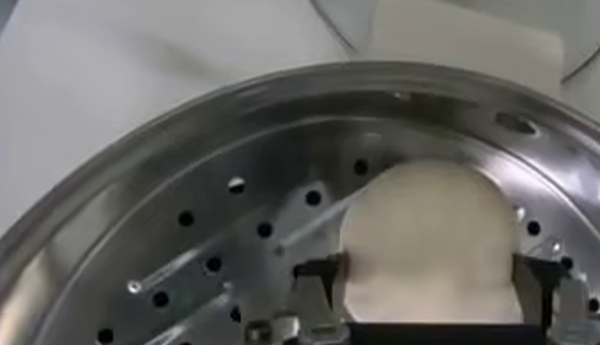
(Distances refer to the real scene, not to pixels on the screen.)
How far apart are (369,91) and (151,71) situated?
253 mm

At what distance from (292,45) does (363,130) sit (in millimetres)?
203

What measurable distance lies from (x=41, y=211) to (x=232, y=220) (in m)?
0.079

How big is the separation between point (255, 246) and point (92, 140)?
19.5 centimetres

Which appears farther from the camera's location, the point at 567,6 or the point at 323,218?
the point at 567,6

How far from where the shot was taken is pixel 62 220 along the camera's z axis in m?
0.221

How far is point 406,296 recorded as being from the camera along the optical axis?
21.7 centimetres

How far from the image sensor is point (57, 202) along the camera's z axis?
0.647 feet

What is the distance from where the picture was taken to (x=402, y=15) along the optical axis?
22.2 centimetres

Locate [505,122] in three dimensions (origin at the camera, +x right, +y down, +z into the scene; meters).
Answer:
(0.076, -0.018, 0.205)

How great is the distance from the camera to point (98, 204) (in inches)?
9.24

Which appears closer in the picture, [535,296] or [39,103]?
[535,296]

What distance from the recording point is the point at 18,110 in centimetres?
41.4

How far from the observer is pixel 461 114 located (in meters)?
0.209

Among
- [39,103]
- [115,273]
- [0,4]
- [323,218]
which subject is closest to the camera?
[115,273]

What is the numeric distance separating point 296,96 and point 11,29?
0.990 feet

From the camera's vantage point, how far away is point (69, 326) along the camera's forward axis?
0.766ft

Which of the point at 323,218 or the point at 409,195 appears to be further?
the point at 323,218

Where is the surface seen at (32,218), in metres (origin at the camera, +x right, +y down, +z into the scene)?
(-0.079, 0.013, 0.192)

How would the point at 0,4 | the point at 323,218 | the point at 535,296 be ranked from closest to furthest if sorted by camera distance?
1. the point at 535,296
2. the point at 323,218
3. the point at 0,4

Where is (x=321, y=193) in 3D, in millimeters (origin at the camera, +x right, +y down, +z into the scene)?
(11, 9, 266)

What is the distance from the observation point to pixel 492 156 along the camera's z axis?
230mm

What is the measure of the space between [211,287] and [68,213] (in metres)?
0.068
